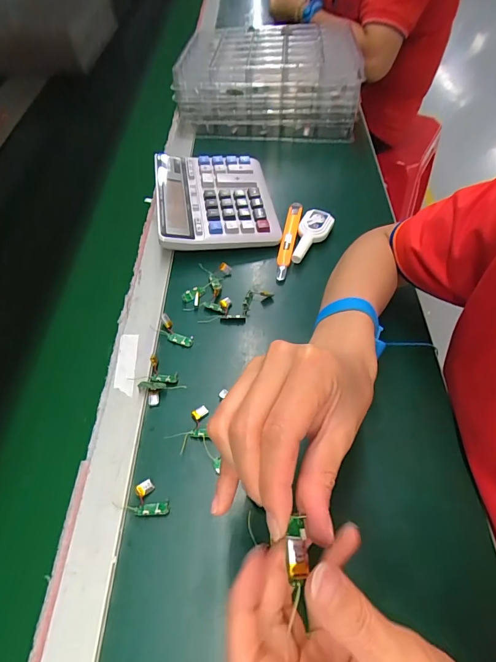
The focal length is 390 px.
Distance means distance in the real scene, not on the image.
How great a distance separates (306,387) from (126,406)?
0.249m

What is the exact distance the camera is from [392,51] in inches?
29.25

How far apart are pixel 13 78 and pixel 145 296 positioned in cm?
74.2

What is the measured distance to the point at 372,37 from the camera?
2.362 ft

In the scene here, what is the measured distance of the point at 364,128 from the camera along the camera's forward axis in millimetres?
636

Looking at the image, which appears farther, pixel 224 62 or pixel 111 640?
pixel 224 62

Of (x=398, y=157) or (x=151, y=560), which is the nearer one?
(x=151, y=560)

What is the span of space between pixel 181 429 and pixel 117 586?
0.129m

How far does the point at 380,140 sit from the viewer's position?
103.2cm

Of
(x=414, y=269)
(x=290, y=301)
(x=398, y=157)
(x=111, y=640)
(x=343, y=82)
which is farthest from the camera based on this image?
(x=398, y=157)

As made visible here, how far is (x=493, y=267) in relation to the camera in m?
0.278

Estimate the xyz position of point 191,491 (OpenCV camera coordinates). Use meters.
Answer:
(-0.049, 0.139, 0.333)

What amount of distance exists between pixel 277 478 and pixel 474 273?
23.6 centimetres

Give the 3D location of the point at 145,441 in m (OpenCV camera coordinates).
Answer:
(-0.095, 0.103, 0.357)

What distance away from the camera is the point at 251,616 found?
0.171m

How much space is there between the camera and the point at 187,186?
0.530 m

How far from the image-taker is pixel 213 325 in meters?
0.436

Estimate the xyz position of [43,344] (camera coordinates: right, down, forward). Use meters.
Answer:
(-0.650, 0.042, 1.223)

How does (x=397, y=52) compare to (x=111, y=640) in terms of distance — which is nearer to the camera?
(x=111, y=640)

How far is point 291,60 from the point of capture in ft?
1.912

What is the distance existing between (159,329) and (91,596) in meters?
0.244

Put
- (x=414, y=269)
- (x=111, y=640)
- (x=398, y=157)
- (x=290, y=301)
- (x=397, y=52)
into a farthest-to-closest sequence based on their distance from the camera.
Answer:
(x=398, y=157) > (x=397, y=52) > (x=290, y=301) > (x=414, y=269) > (x=111, y=640)

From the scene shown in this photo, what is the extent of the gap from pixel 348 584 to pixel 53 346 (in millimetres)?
1277
